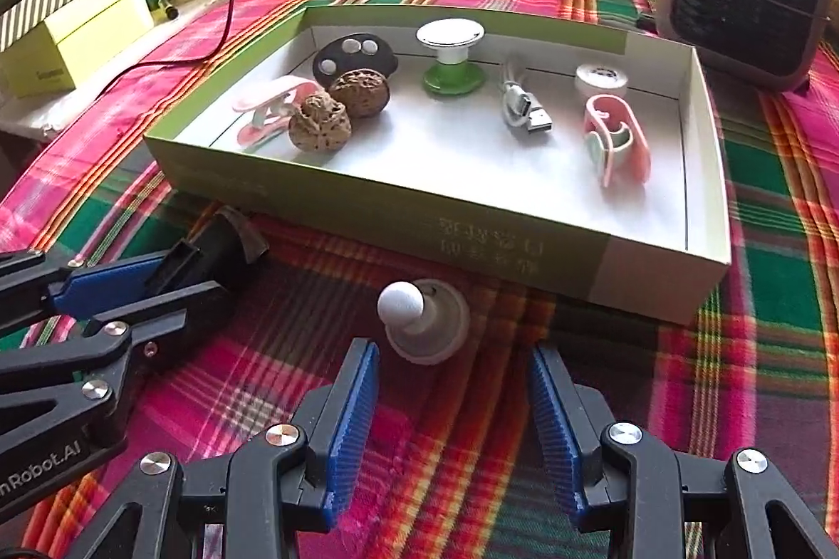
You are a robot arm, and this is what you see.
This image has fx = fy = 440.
How wide must the gripper open to fit around the small grey round gadget @ x=425, y=317? No need to be exact. Don't use digits.
Answer: Twenty-five millimetres
Looking at this photo, is the small grey round gadget @ x=425, y=317 or the pink plastic clip @ x=615, y=137 farther from where the picture was taken?
Answer: The pink plastic clip
